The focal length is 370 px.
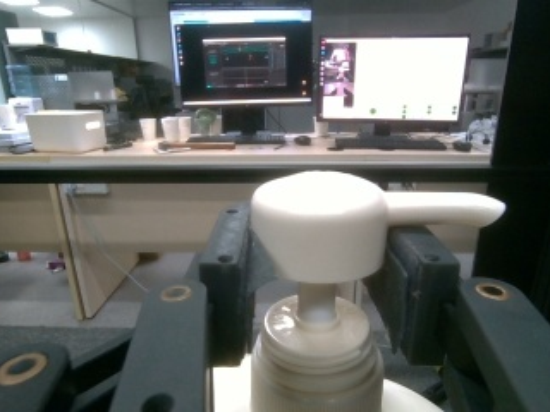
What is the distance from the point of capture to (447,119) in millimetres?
1583

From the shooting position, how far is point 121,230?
1520 millimetres

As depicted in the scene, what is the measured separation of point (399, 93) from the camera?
5.178 feet

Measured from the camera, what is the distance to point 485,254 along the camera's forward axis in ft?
3.634

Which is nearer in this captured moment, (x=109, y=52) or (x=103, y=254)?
(x=103, y=254)

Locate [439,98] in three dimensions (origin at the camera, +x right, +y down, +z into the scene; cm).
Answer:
(69.3, -45.3, 156.2)

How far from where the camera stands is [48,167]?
36.74 inches

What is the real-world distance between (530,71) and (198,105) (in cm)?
127.6

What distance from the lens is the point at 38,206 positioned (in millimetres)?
1487

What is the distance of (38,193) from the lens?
146.7 cm

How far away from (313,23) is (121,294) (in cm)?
155.6

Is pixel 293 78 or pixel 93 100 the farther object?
pixel 93 100

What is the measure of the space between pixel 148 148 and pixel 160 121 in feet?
0.940

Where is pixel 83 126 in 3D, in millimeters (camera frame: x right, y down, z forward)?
(-727, -303, 1418)

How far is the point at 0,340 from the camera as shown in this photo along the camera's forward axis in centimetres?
152.8

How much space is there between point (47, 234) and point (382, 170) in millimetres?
1356

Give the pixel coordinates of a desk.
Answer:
[200,157]

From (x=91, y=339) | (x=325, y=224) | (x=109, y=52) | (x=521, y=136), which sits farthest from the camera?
(x=109, y=52)
